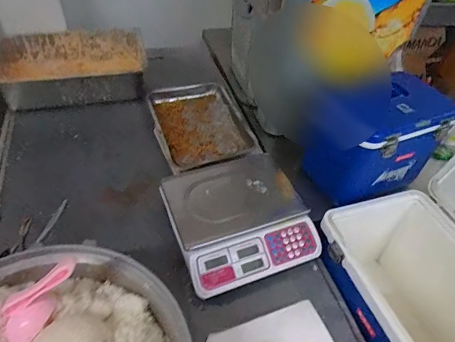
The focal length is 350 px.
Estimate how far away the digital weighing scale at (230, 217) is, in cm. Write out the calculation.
Edge pixels: (181, 252), (308, 207)
True size ≈ 33.9 cm
Size in the image = sqrt((308 - 181)^2 + (252 - 207)^2) = 135 px
Depth = focal length * true size / size in the image = 350 * 33.9 / 135 = 87.9 cm
